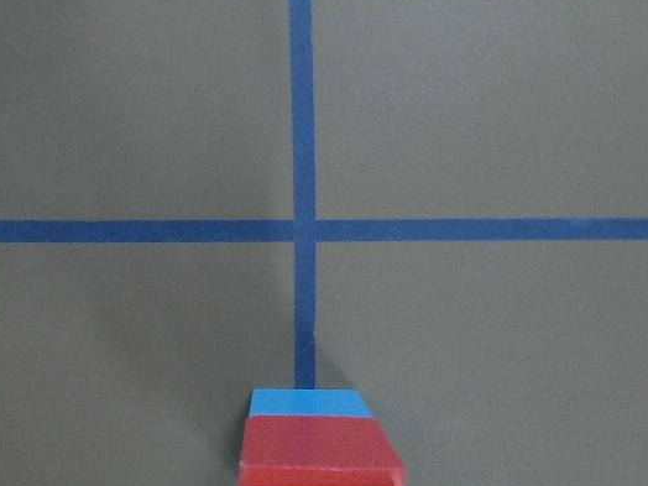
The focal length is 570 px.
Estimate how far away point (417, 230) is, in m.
0.262
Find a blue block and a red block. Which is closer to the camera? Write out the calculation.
Blue block: at (271, 402), depth ≈ 24.1 cm
Red block: at (296, 455), depth ≈ 18.2 cm
Comparison: 18.2 < 24.1
Answer: red block
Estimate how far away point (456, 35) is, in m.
0.255
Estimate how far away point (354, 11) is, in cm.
25.3
